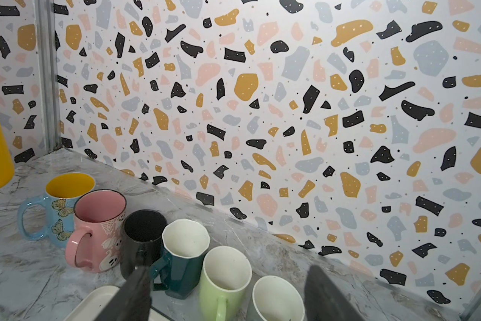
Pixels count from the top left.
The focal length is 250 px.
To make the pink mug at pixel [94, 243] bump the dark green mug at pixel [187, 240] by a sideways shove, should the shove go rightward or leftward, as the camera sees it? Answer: Rightward.
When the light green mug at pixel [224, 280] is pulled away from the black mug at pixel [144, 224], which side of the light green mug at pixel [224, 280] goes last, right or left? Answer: Left.
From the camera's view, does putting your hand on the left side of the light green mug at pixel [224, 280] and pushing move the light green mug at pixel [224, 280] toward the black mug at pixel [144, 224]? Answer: No.
